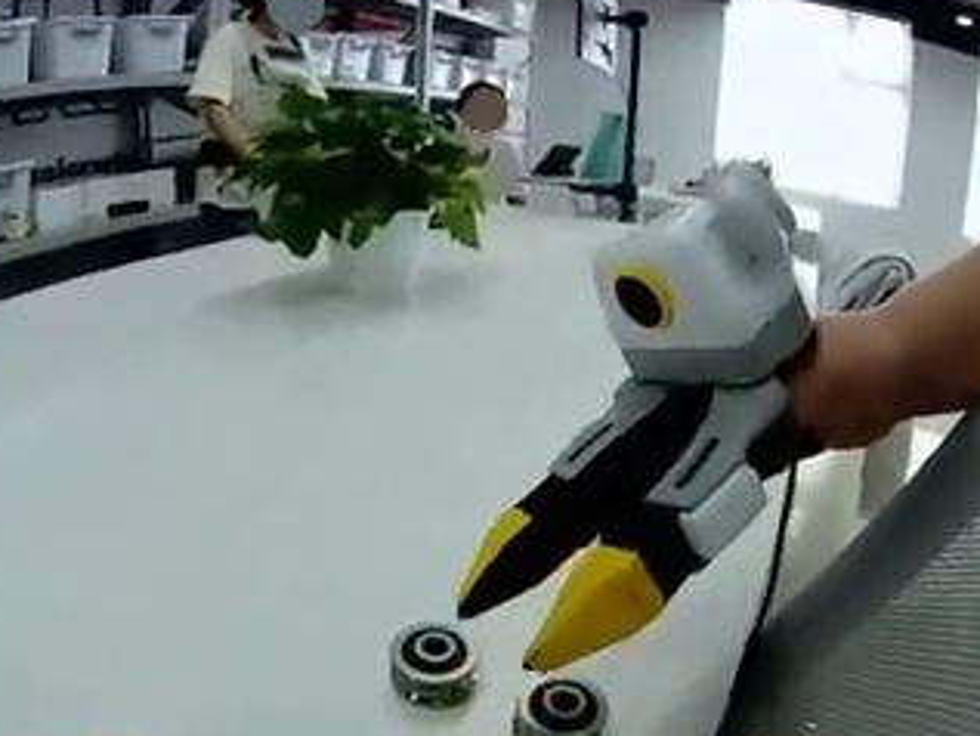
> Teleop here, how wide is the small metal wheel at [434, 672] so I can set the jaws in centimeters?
3.9
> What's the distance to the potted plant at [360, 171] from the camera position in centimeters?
80.3
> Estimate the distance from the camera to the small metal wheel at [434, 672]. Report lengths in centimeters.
29.4
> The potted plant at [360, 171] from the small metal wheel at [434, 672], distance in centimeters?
71.0
